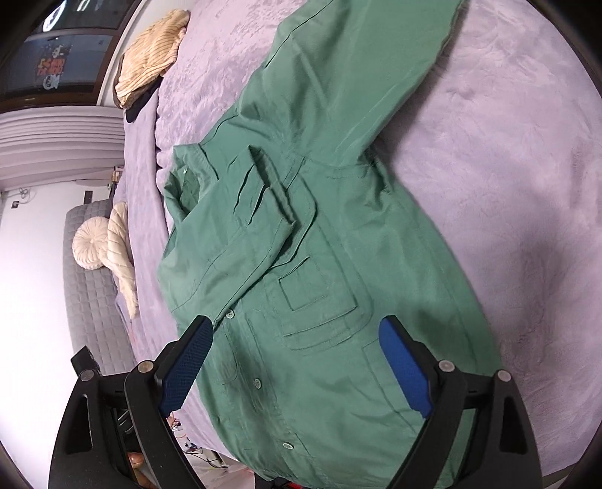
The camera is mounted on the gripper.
Input: What is the depth value of pixel column 478, row 136?
(A) 10 centimetres
(B) 19 centimetres
Output: (A) 10 centimetres
Input: what is distance between pixel column 486, row 228 and pixel column 306, row 184
(A) 10 centimetres
(B) 15 centimetres
Output: (B) 15 centimetres
Input: Camera-to-pixel column 306, row 184 range?
(A) 20 centimetres
(B) 11 centimetres
Output: (A) 20 centimetres
Input: How far into the scene is pixel column 386, row 280, counting from the camera?
(A) 3 centimetres
(B) 7 centimetres
(C) 15 centimetres
Output: (C) 15 centimetres
Input: How far apart are pixel column 386, row 280 and pixel column 478, row 136 in real space, point to point?
(A) 3 centimetres
(B) 6 centimetres
(C) 12 centimetres
Output: (C) 12 centimetres
